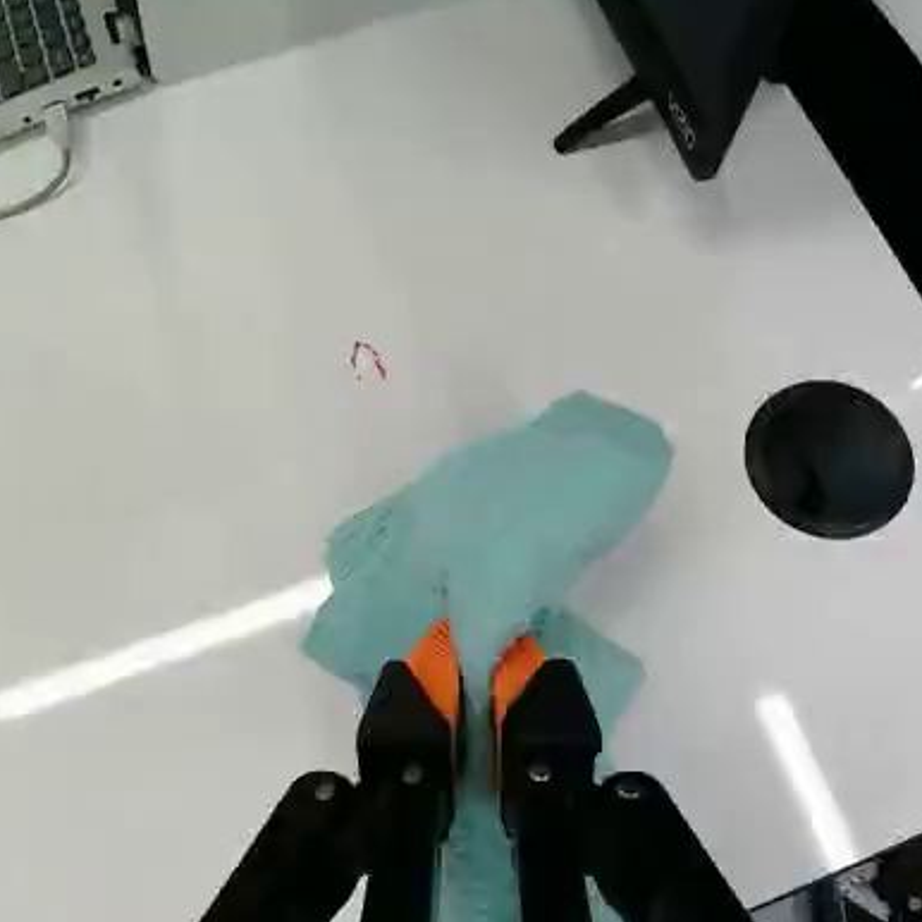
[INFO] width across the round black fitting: 9.1 cm
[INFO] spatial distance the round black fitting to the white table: 36.8 cm
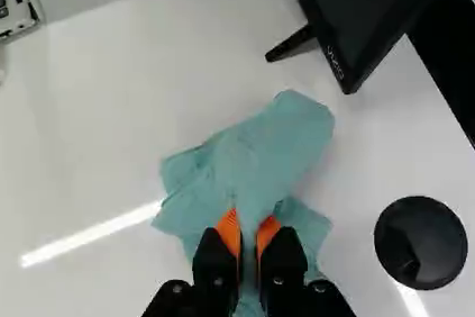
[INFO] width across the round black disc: 9.1 cm
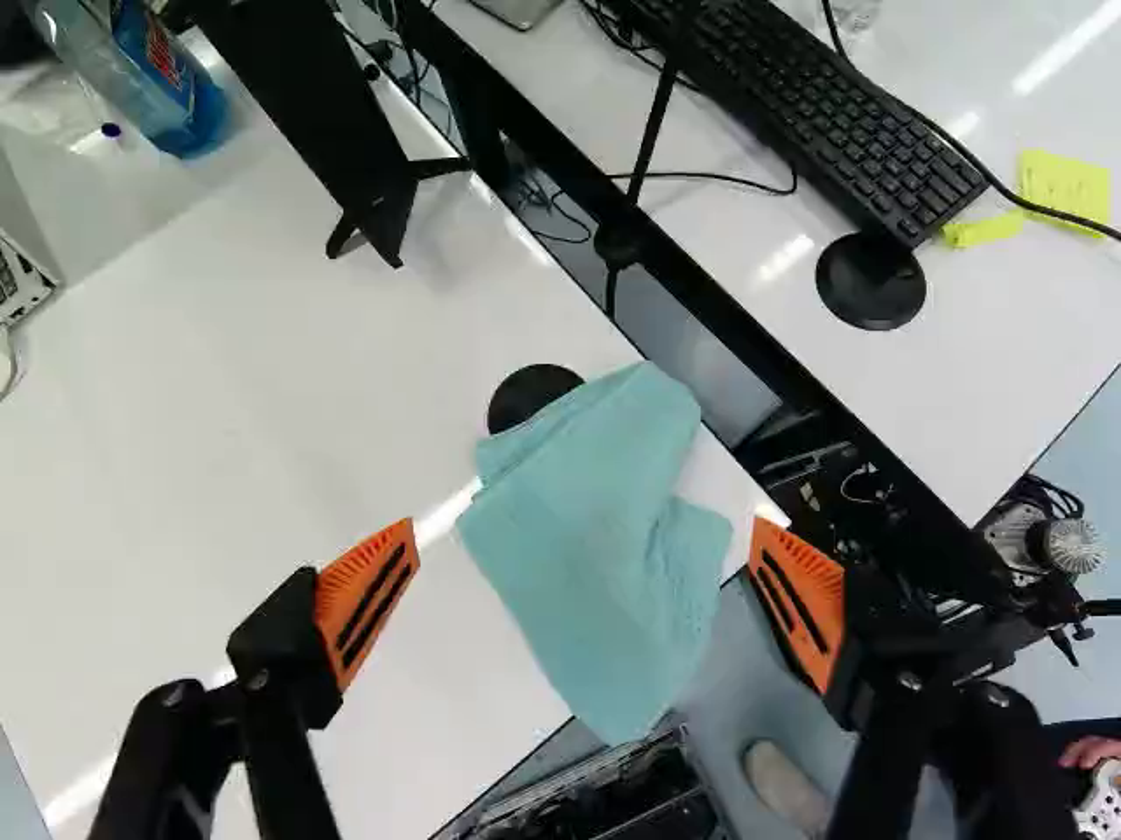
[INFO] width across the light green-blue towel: 16.5 cm
